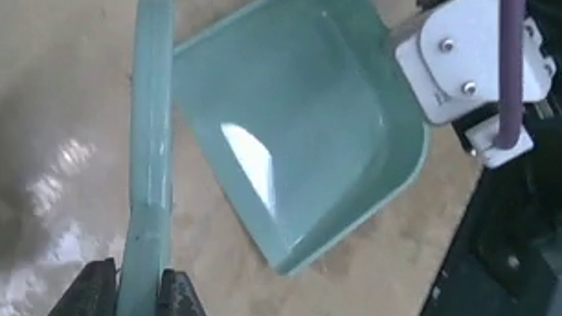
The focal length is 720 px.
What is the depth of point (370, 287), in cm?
46.3
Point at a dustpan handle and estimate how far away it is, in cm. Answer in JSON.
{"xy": [151, 131], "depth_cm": 17.0}
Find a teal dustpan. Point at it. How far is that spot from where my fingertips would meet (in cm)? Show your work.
Where the fingertips would meet: pixel (137, 282), depth ~ 14.8 cm
Teal dustpan: pixel (302, 112), depth ~ 42.9 cm
Ahead = object depth - fingertip depth = 42.9 - 14.8 = 28.1 cm
Right of the fingertips ~ 8.3 cm
Down from the fingertips ~ -5.5 cm
Straight-line distance = sqrt(ahead**2 + right**2 + down**2) = sqrt(28.1**2 + 8.3**2 + (-5.5)**2) = 29.8 cm
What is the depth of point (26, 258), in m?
0.330
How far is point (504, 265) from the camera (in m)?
0.530
